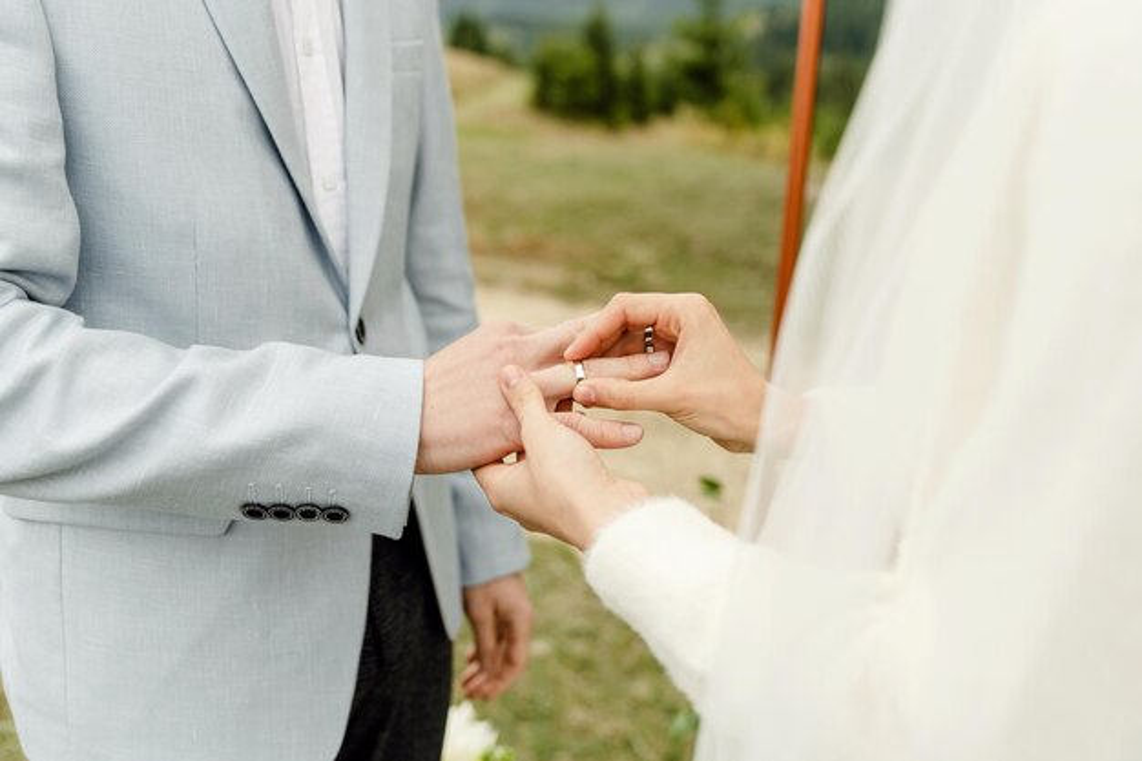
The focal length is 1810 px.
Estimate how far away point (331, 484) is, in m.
1.171
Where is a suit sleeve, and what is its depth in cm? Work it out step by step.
Position in the image: (453, 300)
Opposite edges: (431, 4), (486, 579)
Span in the image = √((486 − 431)² + (579 − 4)²) = 578 px
Real span ≈ 46.0 cm
Distance = focal length × real span ÷ span in the image = 1810 × 46.0 ÷ 578 = 144.0 cm
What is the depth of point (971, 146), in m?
0.987
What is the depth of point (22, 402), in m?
1.122
